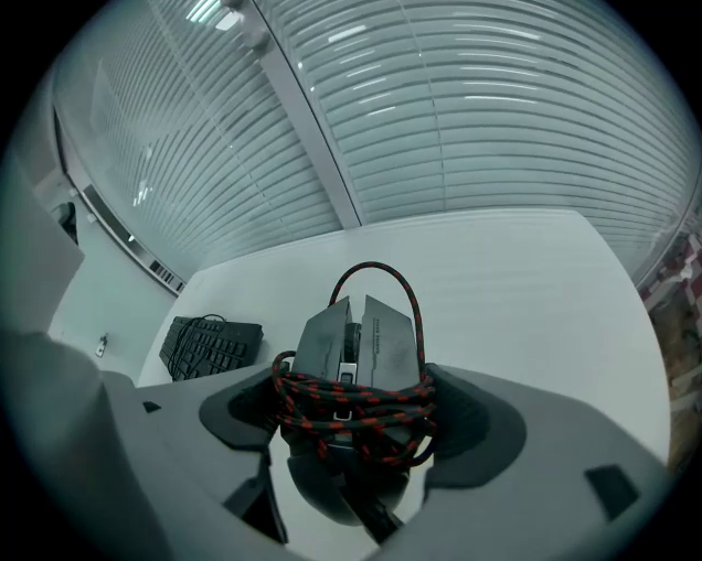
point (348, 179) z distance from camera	9.9 inches
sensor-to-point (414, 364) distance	3.3 inches
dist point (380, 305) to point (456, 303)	4.2 inches
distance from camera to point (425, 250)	8.4 inches
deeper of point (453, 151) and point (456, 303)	point (453, 151)
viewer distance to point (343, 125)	7.5 inches
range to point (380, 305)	4.2 inches
